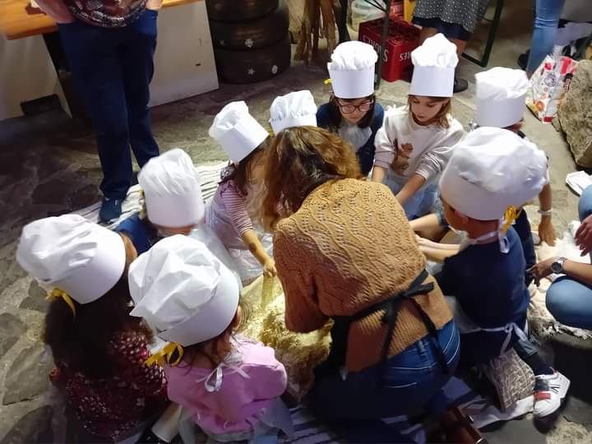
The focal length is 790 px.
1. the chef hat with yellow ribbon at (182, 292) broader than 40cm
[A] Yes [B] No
B
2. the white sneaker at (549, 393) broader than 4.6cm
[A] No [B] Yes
B
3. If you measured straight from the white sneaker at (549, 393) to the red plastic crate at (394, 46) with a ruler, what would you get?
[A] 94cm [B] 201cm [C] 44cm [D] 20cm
B
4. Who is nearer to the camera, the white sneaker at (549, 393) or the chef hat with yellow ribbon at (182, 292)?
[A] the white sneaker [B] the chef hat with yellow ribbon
B
